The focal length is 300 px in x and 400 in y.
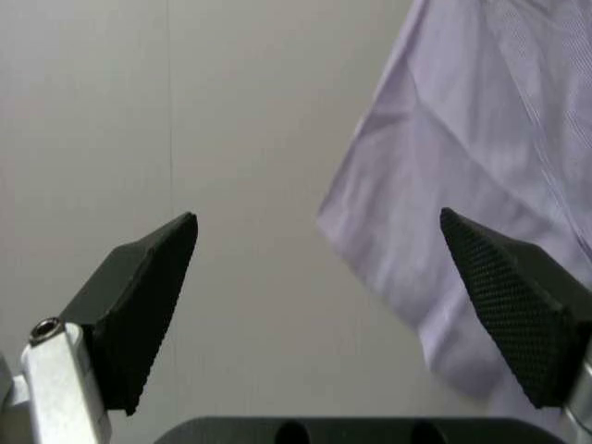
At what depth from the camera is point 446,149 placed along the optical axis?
540 mm

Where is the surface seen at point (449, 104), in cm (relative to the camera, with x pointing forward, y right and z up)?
(52.6, 27.6, 15.8)

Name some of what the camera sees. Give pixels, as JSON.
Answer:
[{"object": "shirt", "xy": [480, 185]}]

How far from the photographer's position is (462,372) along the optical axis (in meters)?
0.518

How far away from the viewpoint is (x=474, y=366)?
1.655 feet

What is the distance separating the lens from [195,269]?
69.3 centimetres

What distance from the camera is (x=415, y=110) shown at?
569 mm

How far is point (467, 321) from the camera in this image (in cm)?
50.6

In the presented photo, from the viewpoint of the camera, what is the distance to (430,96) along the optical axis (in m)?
0.546

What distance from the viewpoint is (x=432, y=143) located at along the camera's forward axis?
550 mm
